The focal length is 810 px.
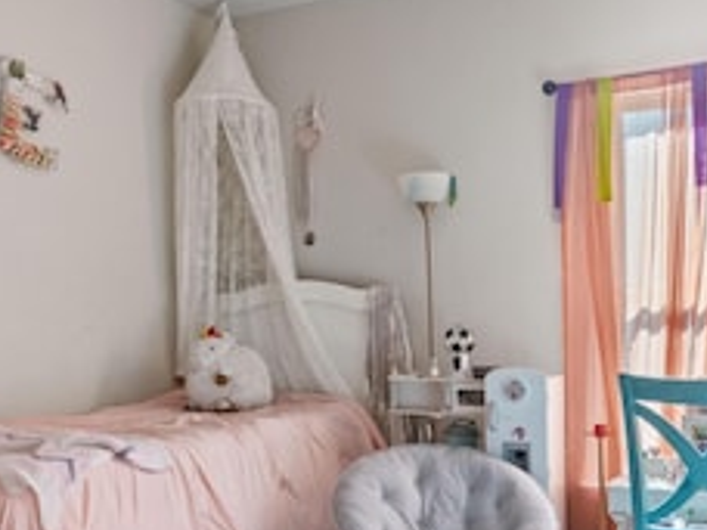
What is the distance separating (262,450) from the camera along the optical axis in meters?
2.72

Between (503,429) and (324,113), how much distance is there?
1.81m

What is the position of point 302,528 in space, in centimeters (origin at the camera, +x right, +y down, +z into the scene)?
(-16, 92, 278)

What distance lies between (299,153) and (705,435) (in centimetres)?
236

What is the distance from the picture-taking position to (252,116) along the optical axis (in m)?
3.81

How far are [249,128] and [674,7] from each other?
187 cm

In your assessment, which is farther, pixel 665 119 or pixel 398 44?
pixel 398 44

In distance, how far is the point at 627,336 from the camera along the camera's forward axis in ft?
10.6

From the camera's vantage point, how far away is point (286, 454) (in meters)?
2.84

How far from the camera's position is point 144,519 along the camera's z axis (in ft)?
7.17

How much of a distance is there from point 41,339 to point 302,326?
1.05 m

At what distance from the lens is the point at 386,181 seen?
384 cm

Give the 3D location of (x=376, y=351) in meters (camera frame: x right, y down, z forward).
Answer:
(0.12, 0.41, 3.66)

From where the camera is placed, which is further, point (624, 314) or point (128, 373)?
point (128, 373)

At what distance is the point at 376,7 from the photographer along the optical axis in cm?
392

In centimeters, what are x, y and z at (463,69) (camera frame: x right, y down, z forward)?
(51, -85, 366)

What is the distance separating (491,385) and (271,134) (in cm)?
158

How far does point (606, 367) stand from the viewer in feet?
10.5

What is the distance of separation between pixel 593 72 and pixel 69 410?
2610 millimetres

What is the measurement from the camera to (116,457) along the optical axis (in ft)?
7.32
